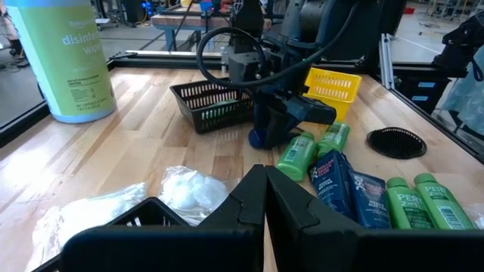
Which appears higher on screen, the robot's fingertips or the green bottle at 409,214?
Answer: the robot's fingertips
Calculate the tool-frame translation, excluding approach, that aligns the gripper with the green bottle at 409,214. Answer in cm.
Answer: 15.9 cm right / 10.2 cm down
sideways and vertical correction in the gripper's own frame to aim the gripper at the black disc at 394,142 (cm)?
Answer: 23.6 cm right / 8.7 cm down
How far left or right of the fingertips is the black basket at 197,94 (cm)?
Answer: 9.9 cm left
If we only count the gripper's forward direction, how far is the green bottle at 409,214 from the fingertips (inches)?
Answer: ~4.4 in
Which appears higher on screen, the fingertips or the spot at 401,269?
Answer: the fingertips
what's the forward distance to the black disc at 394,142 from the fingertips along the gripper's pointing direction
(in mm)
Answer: ~277 mm
